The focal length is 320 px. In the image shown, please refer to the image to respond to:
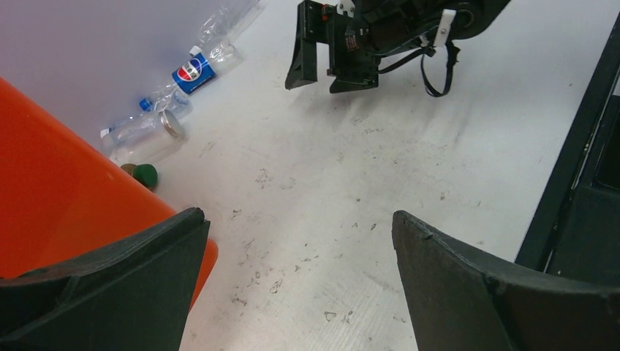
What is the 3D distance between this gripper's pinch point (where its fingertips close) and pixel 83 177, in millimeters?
212

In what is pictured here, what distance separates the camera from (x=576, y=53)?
45.7 centimetres

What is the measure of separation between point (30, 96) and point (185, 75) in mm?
255

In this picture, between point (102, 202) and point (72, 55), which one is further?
point (72, 55)

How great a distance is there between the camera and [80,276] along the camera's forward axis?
70mm

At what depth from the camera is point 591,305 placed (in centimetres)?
4.3

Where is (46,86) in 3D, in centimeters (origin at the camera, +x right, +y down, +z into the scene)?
(-44.5, -15.8, 53.0)

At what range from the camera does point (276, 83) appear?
610 mm

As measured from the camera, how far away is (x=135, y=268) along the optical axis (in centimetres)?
8.9

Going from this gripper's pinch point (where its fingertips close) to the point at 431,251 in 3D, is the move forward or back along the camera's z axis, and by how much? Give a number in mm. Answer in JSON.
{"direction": "back", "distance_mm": 51}

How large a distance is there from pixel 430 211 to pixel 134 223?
340mm

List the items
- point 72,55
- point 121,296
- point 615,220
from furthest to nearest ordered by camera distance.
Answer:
point 72,55 → point 615,220 → point 121,296

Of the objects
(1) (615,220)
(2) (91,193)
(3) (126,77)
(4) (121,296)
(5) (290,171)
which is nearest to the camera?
(4) (121,296)

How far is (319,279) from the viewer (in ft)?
1.300

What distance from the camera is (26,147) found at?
0.716ft

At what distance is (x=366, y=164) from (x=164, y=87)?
19.18 inches

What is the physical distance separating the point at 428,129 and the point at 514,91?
0.441 ft

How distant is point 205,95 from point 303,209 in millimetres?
361

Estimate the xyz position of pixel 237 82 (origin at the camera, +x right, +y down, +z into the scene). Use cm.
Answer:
(-14.5, -19.9, 64.7)

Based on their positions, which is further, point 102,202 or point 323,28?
point 323,28

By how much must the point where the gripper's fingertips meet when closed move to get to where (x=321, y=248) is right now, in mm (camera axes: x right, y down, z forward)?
(22, 74, 267)

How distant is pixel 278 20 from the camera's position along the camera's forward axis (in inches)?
28.38

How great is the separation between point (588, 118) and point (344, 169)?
321mm

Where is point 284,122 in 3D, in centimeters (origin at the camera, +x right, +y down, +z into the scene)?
(-4.1, -9.9, 55.1)

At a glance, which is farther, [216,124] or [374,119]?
[216,124]

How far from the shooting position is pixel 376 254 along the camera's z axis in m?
0.391

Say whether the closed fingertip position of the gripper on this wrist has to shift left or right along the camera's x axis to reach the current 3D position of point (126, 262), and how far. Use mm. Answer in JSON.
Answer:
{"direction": "left", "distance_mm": 44}
